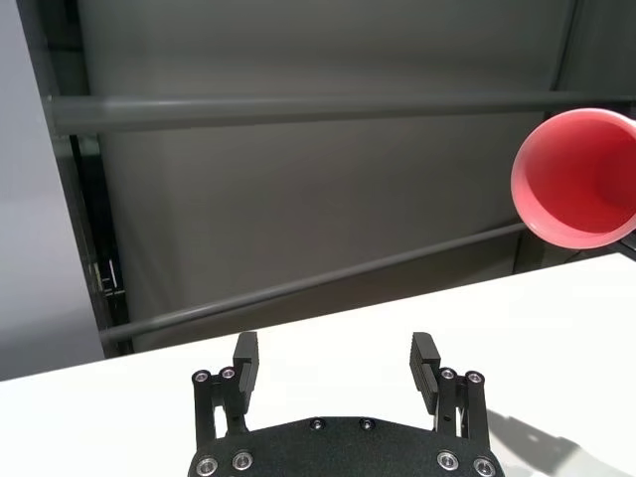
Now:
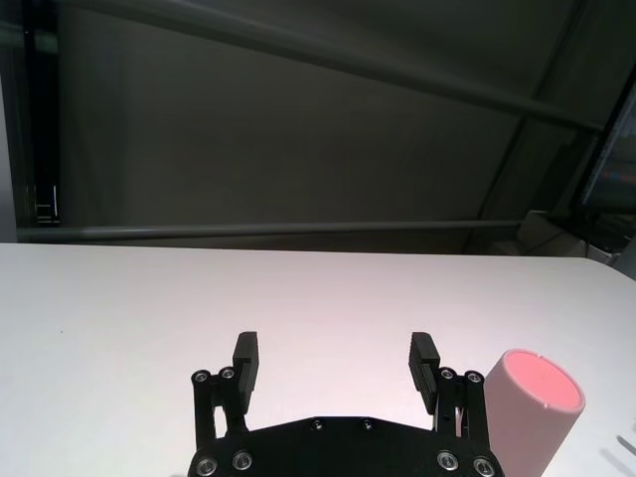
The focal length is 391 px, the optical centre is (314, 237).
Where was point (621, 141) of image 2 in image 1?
out of view
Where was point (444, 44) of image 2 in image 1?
[450, 60]
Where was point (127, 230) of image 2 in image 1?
[190, 312]
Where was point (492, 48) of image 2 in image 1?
[499, 50]
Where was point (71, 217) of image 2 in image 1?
[137, 305]
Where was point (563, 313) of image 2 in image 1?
out of view
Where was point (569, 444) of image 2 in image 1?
out of view
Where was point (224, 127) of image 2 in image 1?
[257, 192]
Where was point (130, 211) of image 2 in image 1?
[188, 288]
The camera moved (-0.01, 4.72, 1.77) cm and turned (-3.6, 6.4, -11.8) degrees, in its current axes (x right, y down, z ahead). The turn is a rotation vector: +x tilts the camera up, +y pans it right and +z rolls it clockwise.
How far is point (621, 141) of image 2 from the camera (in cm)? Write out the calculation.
Match in image 1: out of view, so can't triangulate
Depth by eye ≈ 94.4 cm
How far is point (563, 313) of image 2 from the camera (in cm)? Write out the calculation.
Match in image 1: out of view, so can't triangulate
Depth by eye ≈ 52.9 cm
